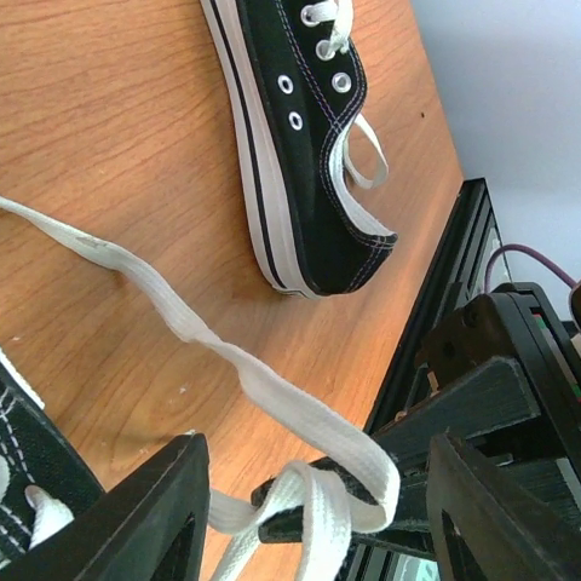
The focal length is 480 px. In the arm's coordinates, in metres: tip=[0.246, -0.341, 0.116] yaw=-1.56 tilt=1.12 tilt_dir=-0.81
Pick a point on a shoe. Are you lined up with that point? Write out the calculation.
Shoe: at (294, 78)
Going straight down, the gripper lands at: (51, 439)
Error right in the image ≈ 0.077 m
Error up in the image ≈ 0.166 m
Image right, in the arm's axes = (cos(yaw), sin(yaw)) = (cos(-1.56), sin(-1.56)) = (0.011, -1.000)
Image up, in the arm's axes = (-sin(yaw), cos(yaw)) = (1.000, 0.011)
Move = error right * image right + error up * image up = 0.077 * (0.011, -1.000) + 0.166 * (1.000, 0.011) = (0.167, -0.075) m
Target = tip + move = (0.246, -0.341) + (0.167, -0.075) = (0.413, -0.416) m
Distance to move = sqrt(0.167^2 + (-0.075)^2) = 0.183 m
Lined up (within 0.02 m)? 0.183 >= 0.02, so no
